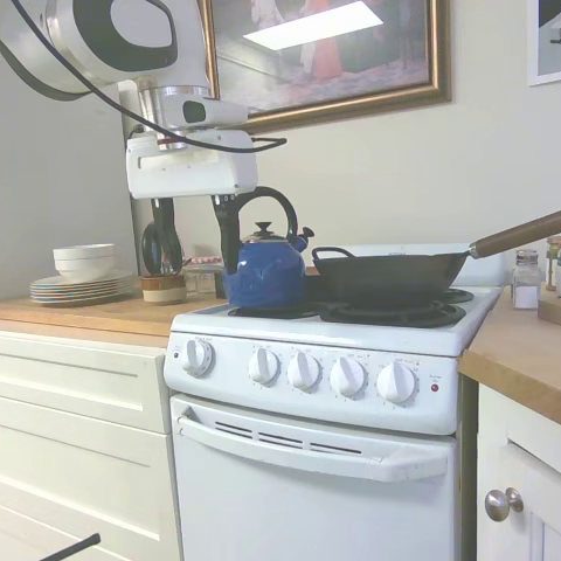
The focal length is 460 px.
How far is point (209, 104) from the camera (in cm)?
50.4
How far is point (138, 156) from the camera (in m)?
0.60
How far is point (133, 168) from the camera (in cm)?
61.1
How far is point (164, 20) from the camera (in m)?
0.48
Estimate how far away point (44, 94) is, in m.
0.52
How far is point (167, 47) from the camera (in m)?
0.48
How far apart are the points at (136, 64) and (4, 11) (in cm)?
14.4
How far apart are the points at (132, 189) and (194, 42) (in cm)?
20.7
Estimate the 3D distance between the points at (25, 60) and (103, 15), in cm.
12.2
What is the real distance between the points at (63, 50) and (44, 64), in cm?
4.0
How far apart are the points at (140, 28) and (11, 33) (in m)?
0.14
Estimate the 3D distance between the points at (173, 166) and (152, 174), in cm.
4.1
